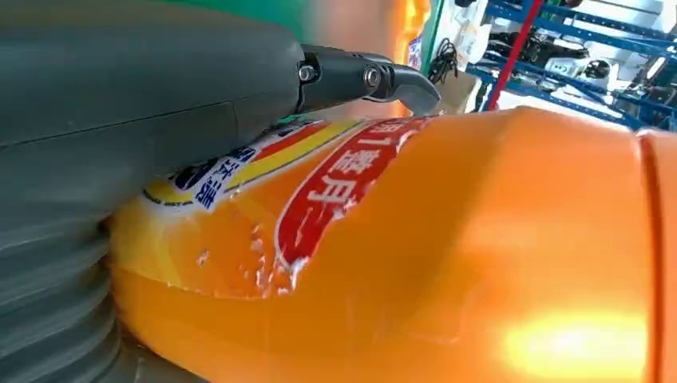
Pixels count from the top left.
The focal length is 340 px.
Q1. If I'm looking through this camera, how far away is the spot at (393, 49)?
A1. Around 18.6 inches.

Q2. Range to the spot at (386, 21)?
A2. Its depth is about 16.9 inches.

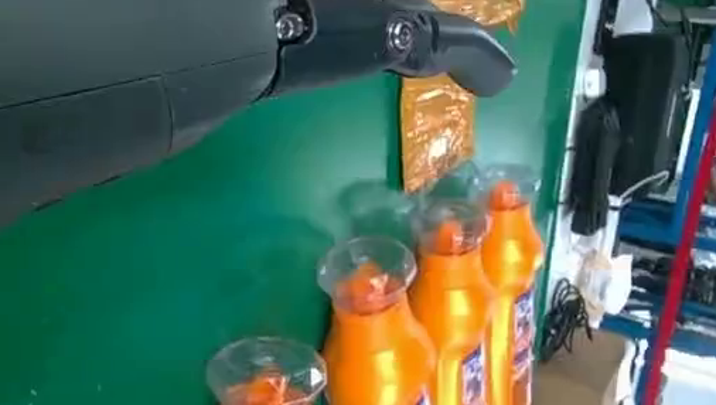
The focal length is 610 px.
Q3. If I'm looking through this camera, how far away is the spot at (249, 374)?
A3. Around 11.6 inches.

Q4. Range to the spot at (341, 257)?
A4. Its depth is about 14.1 inches.

